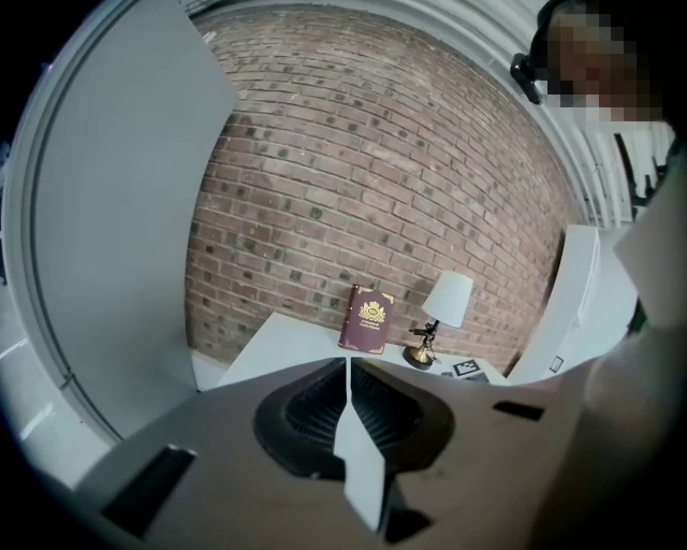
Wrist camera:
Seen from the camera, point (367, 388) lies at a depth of 84 mm.
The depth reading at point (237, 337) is 620 mm.
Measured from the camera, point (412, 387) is 61 mm away.
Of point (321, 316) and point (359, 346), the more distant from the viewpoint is point (321, 316).
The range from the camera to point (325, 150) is 482 mm.
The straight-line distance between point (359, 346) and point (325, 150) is 688 mm.
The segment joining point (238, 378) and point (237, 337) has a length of 416 mm.
